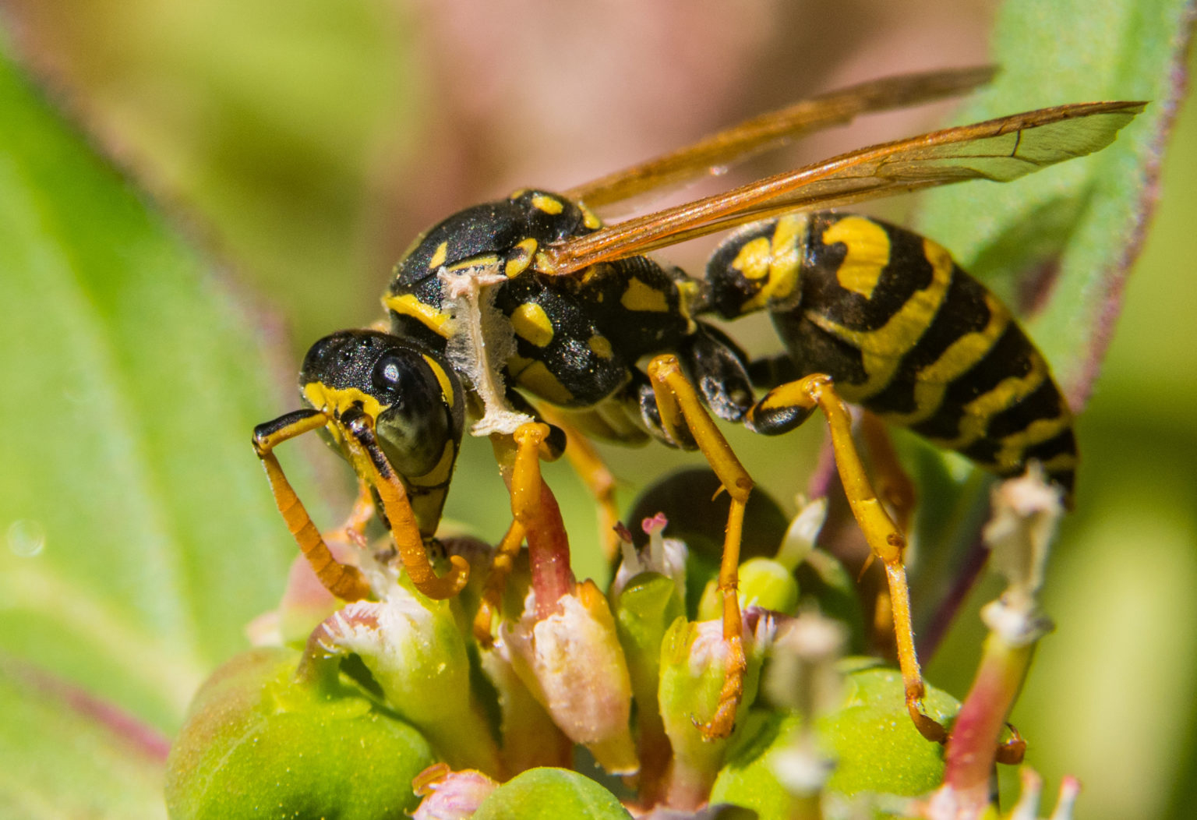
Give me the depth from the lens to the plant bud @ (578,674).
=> It's roughly 0.032 m from the lens.
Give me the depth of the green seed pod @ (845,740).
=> It's roughly 0.030 m from the lens.
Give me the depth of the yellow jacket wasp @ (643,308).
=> It's roughly 0.039 m from the lens.
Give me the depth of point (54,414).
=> It's roughly 0.042 m from the lens.
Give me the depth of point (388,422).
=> It's roughly 0.033 m from the lens.
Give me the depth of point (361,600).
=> It's roughly 0.033 m from the lens.
